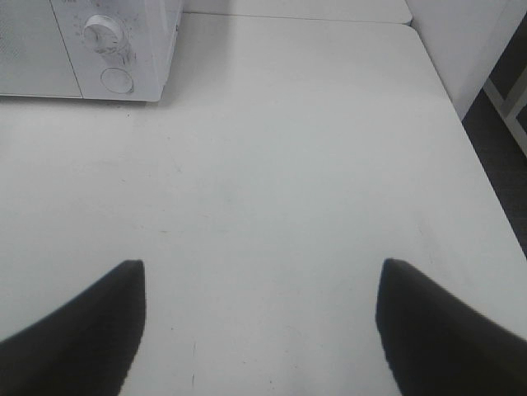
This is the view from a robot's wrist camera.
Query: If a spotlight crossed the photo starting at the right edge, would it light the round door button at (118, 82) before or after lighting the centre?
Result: After.
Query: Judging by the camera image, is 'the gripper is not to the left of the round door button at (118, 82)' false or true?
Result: True.
